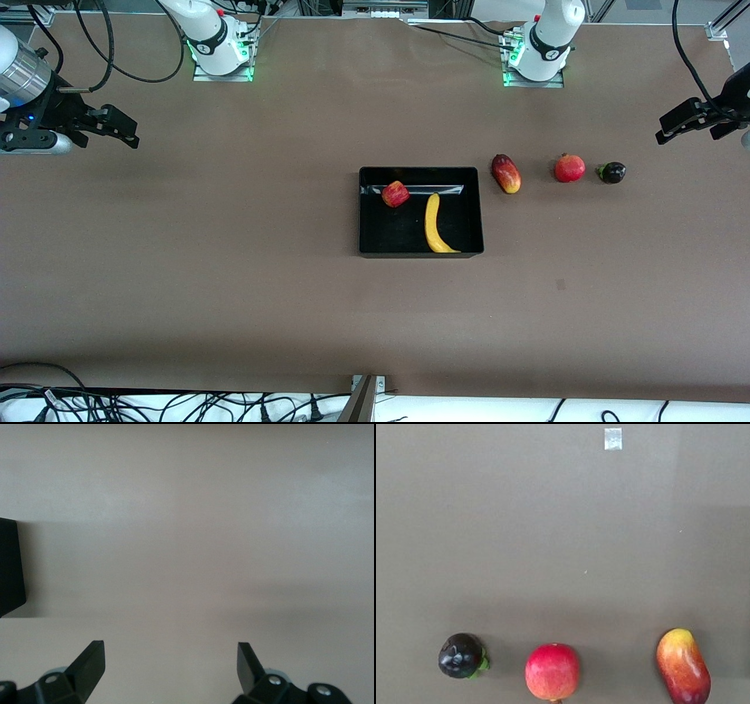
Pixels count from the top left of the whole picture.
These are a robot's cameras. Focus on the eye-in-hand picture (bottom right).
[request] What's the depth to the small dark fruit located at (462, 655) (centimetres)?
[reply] about 59.2 centimetres
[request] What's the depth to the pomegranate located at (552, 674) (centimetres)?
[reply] about 58.3 centimetres
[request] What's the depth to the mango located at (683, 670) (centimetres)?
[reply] about 59.7 centimetres
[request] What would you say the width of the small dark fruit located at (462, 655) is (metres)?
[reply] about 0.065 metres
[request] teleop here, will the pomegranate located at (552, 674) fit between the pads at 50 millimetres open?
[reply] nope
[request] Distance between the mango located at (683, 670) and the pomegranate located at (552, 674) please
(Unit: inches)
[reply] about 7.1 inches
